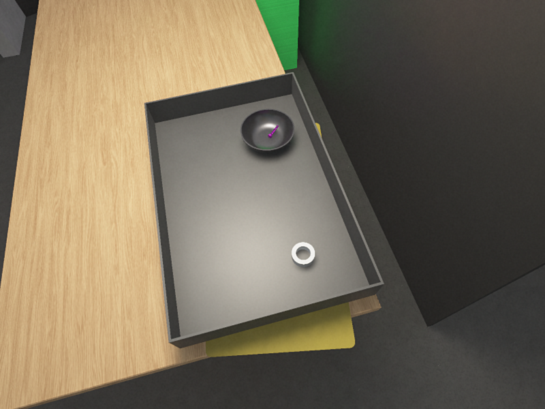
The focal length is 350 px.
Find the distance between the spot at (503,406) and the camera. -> That's 112.5 cm.
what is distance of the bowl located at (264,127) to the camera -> I'd estimate 93.4 cm.
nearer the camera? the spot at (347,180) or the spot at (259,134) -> That would be the spot at (259,134).
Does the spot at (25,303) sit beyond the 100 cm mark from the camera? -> no
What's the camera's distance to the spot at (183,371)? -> I'd estimate 120.8 cm.
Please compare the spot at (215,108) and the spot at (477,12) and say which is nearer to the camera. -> The spot at (477,12) is nearer.
